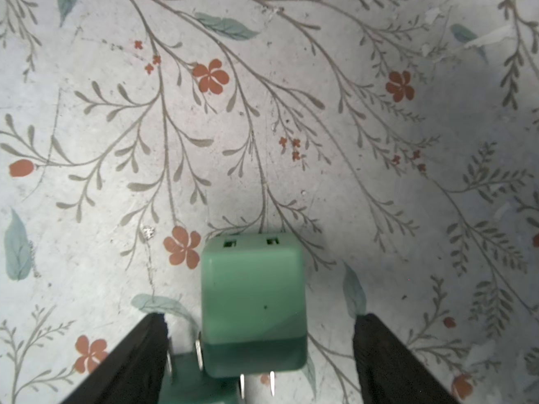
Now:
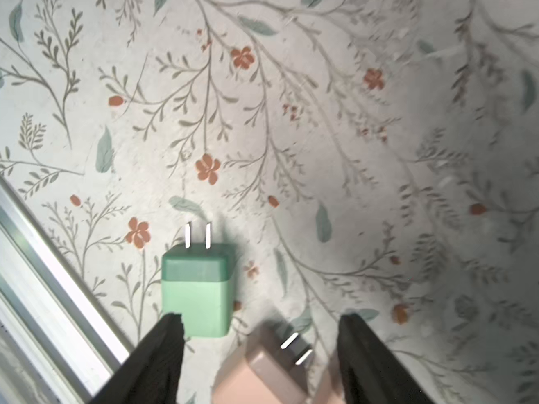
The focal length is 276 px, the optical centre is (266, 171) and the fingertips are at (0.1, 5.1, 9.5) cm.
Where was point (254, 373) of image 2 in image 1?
out of view
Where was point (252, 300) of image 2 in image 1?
out of view
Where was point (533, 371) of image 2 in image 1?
out of view
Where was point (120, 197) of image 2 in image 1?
[55, 310]
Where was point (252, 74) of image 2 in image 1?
[228, 100]
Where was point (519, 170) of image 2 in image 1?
out of view
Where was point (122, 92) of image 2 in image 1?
[30, 153]
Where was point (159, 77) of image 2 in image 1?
[86, 122]
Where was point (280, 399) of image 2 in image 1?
out of view
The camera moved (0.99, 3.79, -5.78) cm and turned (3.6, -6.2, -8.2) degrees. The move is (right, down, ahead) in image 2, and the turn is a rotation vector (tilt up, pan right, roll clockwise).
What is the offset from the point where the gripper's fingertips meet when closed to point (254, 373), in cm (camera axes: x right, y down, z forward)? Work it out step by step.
In image 1: out of view, so can't triangulate
Estimated depth ≈ 15.8 cm
Right of the camera ≈ -0.7 cm
Down from the camera ≈ 10.8 cm
Offset = (right, down, depth) − fingertips = (-0.7, 10.8, 15.8) − (0.1, 5.1, 9.5) = (-0.8, 5.7, 6.3) cm
Between the fingers? no
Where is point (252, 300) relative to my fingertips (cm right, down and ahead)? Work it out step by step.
In image 1: out of view, so can't triangulate
Estimated depth ≈ 18.6 cm
Right of the camera ≈ -0.9 cm
Down from the camera ≈ 8.1 cm
Offset = (right, down, depth) − fingertips = (-0.9, 8.1, 18.6) − (0.1, 5.1, 9.5) = (-1.0, 3.0, 9.1) cm
Between the fingers? no
